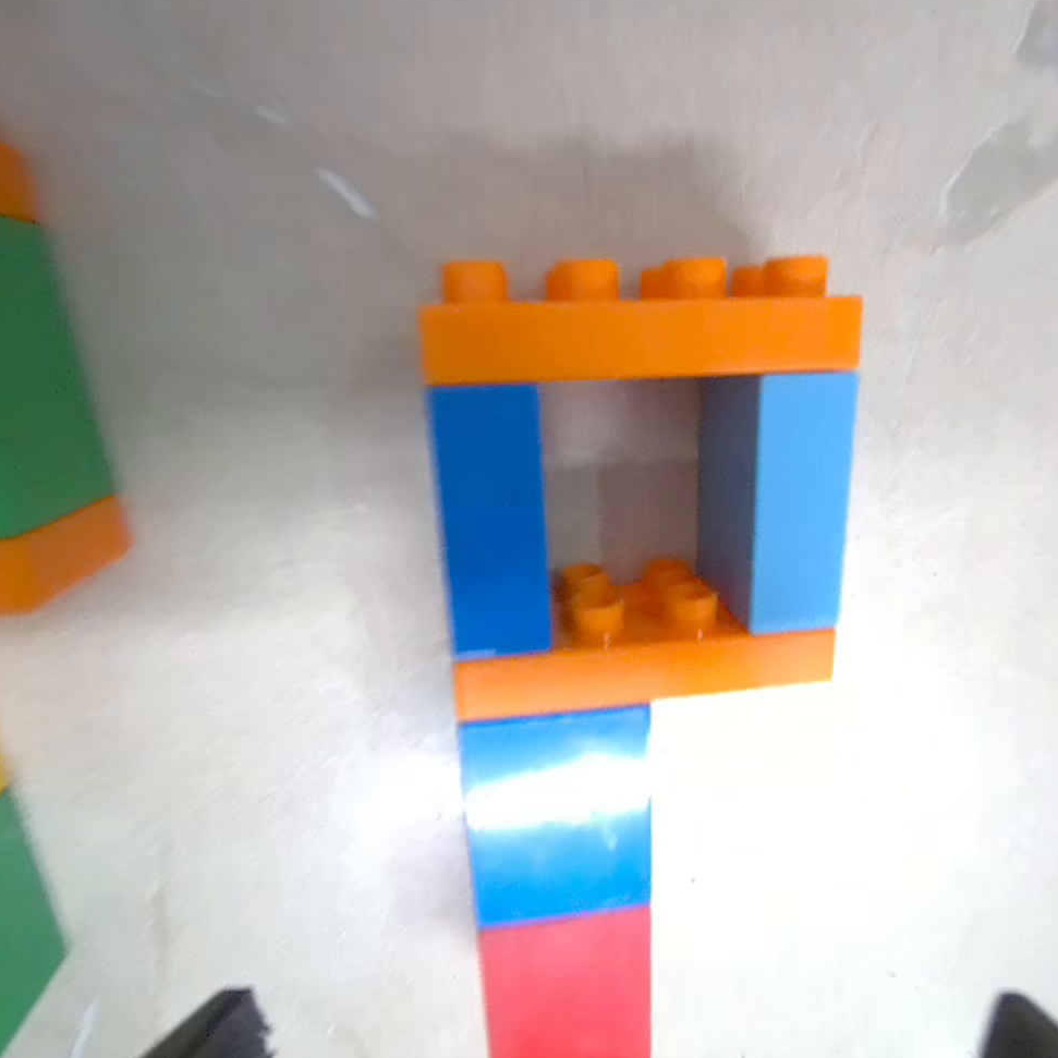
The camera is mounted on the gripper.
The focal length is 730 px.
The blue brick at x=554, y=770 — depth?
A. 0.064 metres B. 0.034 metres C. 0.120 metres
C
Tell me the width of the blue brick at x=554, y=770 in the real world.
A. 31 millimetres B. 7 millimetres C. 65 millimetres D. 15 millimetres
A
